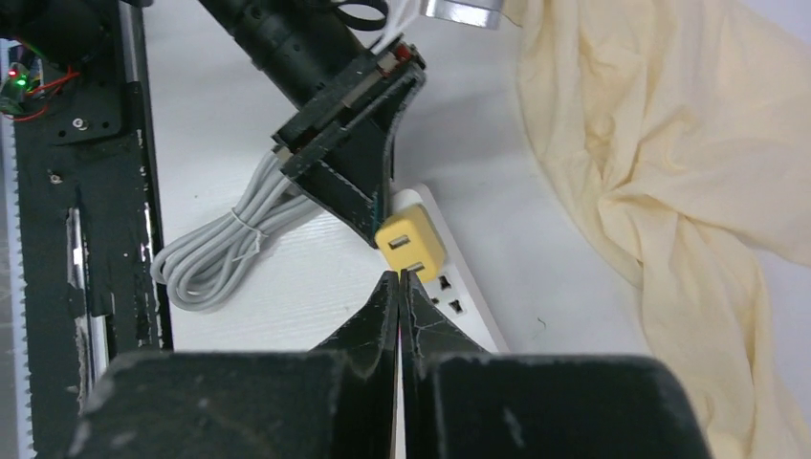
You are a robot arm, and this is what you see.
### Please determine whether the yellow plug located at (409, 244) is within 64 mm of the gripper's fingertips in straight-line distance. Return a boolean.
false

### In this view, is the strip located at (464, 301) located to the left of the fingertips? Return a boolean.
false

